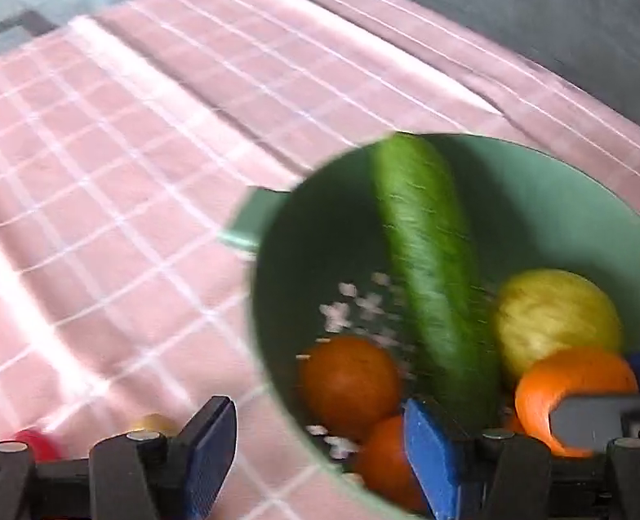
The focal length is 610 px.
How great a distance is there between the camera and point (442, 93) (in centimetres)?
45.3

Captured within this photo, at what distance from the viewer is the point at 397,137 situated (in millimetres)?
272

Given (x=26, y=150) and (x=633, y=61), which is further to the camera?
(x=633, y=61)

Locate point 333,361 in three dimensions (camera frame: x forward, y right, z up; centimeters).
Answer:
(25.6, 0.6, -4.3)

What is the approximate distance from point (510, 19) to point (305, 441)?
148.7 cm

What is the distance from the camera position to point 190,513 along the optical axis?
96 millimetres

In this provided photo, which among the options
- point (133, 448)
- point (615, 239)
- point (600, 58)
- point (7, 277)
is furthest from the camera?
point (600, 58)

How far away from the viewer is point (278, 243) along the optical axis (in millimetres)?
252

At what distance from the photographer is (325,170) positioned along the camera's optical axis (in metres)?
0.269

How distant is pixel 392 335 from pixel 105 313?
0.151 m

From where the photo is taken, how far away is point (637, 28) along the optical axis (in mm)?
1501

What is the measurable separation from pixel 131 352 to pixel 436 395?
0.492 ft

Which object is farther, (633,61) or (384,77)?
(633,61)

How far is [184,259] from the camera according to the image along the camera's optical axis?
0.335 m

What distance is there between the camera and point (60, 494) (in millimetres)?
87

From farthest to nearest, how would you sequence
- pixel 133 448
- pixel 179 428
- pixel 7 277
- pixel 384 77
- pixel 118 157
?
pixel 384 77 → pixel 118 157 → pixel 7 277 → pixel 179 428 → pixel 133 448

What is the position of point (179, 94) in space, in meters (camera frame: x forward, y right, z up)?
(0.429, -0.103, 0.122)

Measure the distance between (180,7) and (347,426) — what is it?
0.433m

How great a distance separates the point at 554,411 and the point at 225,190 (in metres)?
0.248

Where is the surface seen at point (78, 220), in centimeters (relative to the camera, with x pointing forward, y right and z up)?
(34.8, -14.6, 2.4)

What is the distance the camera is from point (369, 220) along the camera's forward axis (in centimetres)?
30.4

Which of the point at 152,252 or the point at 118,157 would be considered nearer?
the point at 152,252

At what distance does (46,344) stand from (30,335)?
0.013 meters
